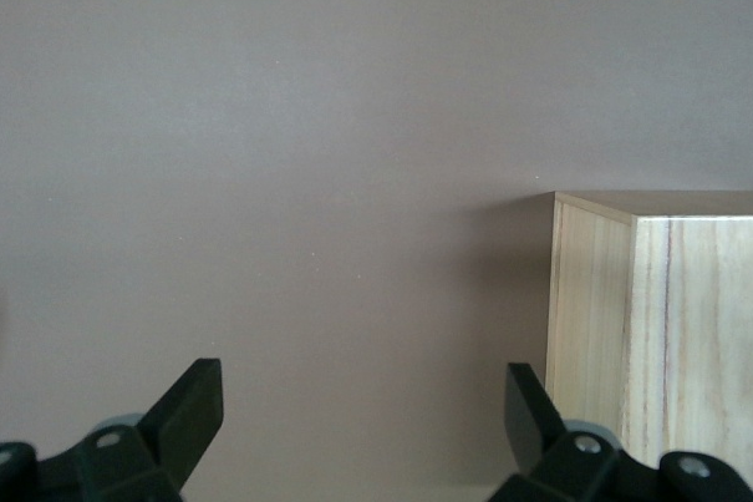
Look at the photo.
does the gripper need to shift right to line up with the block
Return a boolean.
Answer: true
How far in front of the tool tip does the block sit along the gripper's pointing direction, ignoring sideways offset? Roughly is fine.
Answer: ~25 centimetres
